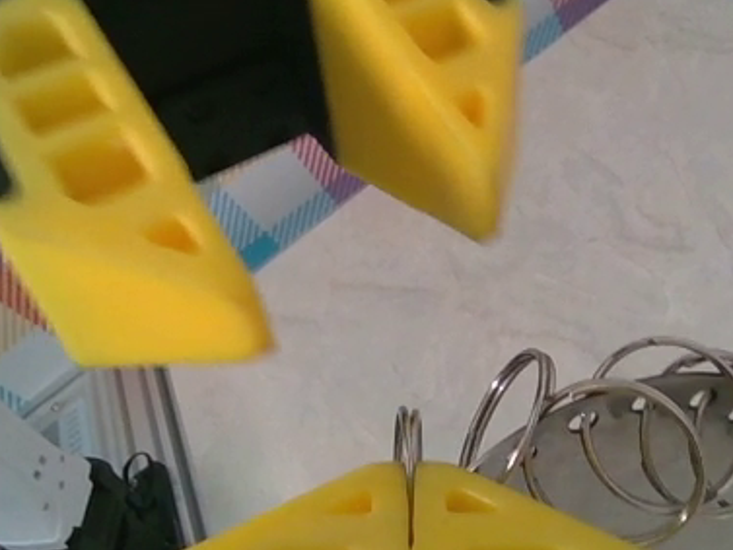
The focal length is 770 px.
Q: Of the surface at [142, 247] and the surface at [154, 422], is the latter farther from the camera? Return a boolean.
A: True
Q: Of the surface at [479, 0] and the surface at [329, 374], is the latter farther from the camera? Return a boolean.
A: True
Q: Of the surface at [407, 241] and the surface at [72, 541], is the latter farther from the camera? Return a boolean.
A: False
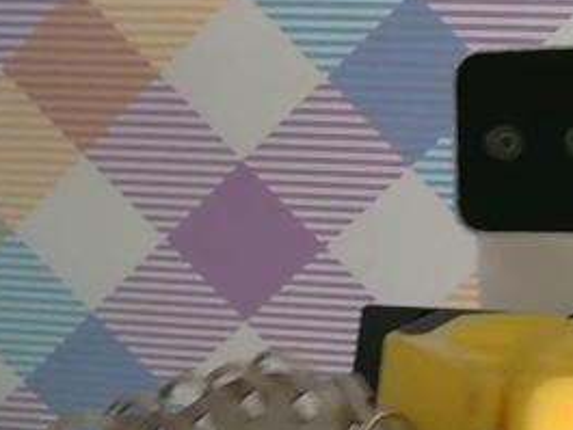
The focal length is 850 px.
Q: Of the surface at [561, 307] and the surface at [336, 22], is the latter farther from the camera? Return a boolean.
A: True
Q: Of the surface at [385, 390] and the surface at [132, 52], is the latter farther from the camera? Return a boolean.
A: True
